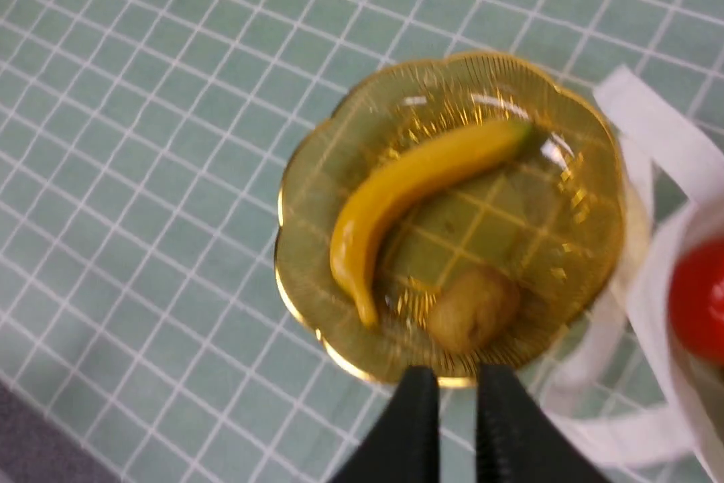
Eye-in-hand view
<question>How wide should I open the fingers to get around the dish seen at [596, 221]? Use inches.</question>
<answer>~9.0in</answer>
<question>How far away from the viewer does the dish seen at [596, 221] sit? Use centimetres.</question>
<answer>~38.7cm</answer>
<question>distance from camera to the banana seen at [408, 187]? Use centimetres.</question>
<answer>~41.0cm</answer>
